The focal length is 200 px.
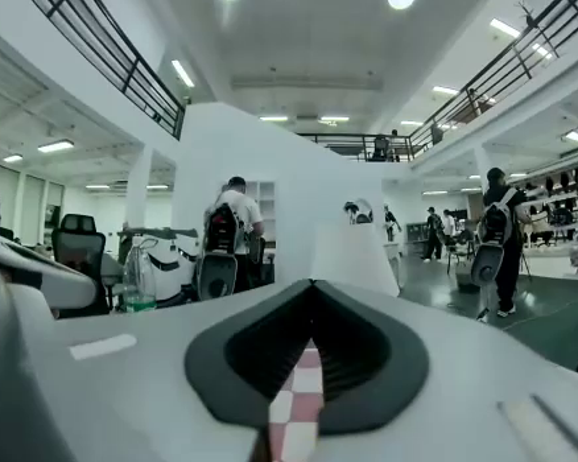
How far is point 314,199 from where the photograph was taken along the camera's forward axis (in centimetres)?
314.9

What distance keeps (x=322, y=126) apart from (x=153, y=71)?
5874 mm

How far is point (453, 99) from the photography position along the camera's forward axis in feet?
8.52

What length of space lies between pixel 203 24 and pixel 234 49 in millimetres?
1164

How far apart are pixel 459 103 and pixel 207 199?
5033 mm

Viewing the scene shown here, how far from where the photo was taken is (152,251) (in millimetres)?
2097

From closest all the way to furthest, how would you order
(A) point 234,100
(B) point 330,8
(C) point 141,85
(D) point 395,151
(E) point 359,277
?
(E) point 359,277, (C) point 141,85, (B) point 330,8, (D) point 395,151, (A) point 234,100

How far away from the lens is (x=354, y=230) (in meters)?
0.40

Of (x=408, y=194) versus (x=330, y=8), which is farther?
(x=408, y=194)

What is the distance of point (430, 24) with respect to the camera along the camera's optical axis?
204.2 cm

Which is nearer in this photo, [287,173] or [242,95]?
[287,173]

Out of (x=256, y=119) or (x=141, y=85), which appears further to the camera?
(x=256, y=119)

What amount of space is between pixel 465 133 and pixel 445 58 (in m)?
2.70

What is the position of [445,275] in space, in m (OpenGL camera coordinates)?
(2.672, -0.907, -2.934)

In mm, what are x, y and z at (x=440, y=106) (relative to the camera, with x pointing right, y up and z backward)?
(5174, 4062, -4748)

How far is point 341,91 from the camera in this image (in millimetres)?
5200

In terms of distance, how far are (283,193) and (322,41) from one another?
409.5cm

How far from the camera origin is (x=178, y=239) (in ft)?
8.61

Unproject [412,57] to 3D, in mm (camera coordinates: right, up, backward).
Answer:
(2937, 4058, -3049)

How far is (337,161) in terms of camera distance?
3.17 metres

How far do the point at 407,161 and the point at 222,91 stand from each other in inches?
218.09

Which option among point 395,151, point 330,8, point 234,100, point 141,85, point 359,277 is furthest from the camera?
point 234,100

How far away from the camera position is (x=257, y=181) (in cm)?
306.8
